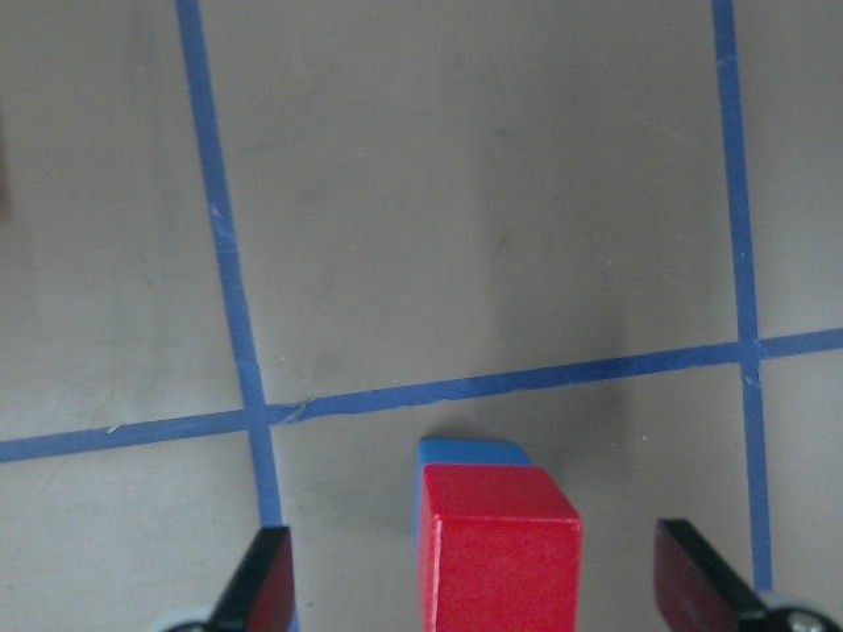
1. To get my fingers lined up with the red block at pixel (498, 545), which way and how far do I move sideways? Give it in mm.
Probably 12 millimetres right.
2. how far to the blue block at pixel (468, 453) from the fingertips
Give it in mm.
Around 111 millimetres, I'd say.
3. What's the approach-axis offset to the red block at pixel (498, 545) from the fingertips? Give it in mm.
Estimated 34 millimetres.
